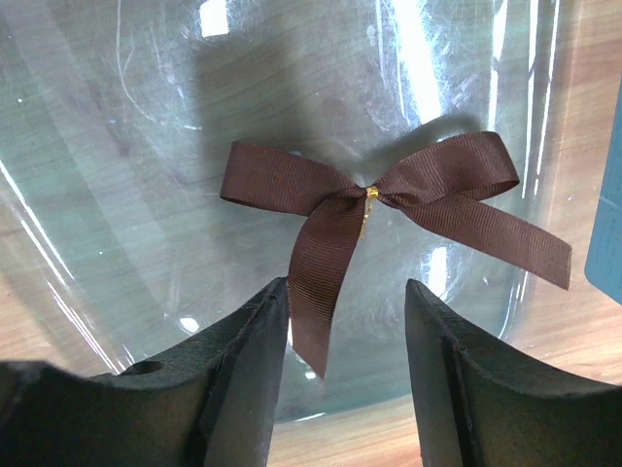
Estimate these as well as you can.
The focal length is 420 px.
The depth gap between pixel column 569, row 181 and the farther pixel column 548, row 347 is 2.2 inches.
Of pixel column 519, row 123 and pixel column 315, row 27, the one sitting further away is pixel column 519, row 123.
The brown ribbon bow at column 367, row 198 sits 5.8 inches from the camera.
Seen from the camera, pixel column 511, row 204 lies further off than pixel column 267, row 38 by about 1.5 inches.
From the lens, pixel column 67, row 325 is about 7.2 inches away.
